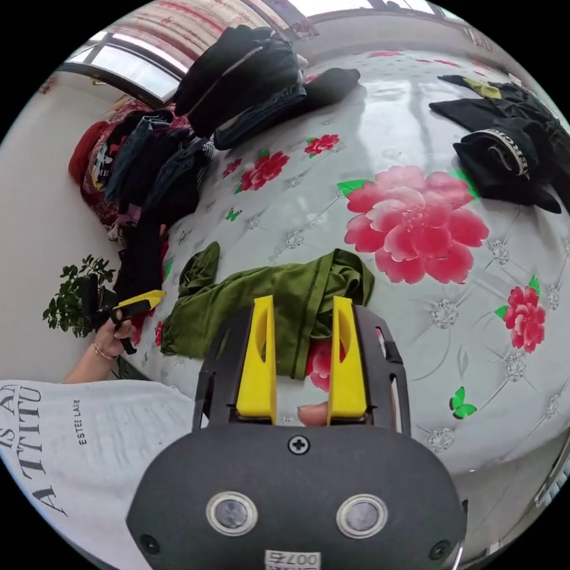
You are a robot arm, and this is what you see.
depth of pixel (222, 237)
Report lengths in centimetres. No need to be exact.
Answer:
51
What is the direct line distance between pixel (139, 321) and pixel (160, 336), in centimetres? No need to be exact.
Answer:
28
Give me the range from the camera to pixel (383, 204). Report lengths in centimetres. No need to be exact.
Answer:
29
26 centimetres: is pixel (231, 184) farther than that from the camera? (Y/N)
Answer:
Y.
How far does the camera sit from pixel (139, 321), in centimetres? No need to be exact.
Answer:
71
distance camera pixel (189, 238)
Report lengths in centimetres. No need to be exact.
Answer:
63
